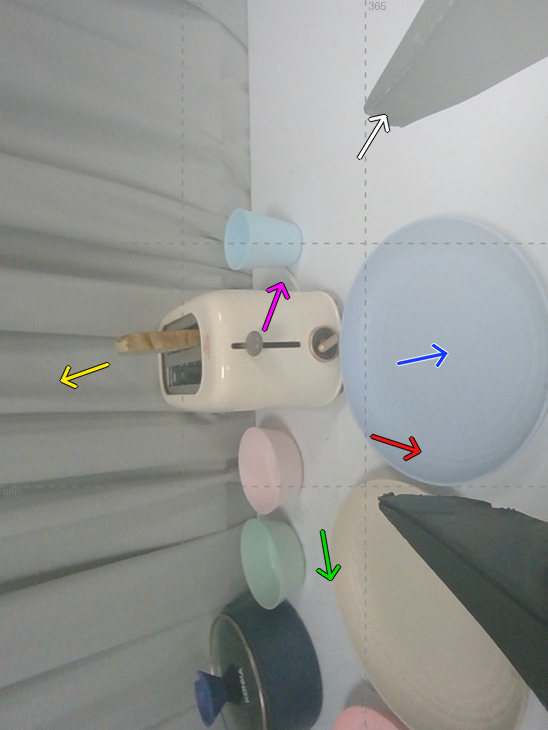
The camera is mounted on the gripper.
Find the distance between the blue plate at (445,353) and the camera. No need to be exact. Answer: 399 millimeters
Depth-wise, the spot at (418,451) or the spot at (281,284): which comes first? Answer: the spot at (418,451)
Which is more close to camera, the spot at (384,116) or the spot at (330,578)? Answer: the spot at (384,116)
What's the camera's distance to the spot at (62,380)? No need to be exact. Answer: 560 millimeters
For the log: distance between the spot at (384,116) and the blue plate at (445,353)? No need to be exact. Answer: 330 millimeters
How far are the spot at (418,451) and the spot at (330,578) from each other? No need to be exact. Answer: 249 millimeters
